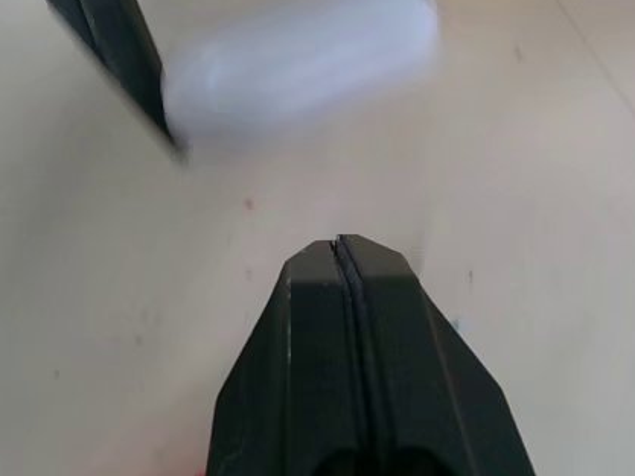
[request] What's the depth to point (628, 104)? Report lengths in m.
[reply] 0.304 metres
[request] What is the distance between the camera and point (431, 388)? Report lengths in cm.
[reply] 6.3 centimetres
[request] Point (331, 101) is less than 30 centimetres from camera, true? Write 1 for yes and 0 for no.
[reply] 1
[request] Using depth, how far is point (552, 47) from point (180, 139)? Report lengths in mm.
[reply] 248 millimetres
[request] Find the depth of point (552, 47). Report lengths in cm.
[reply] 30.3 centimetres
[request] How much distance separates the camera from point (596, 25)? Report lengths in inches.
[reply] 12.4 inches
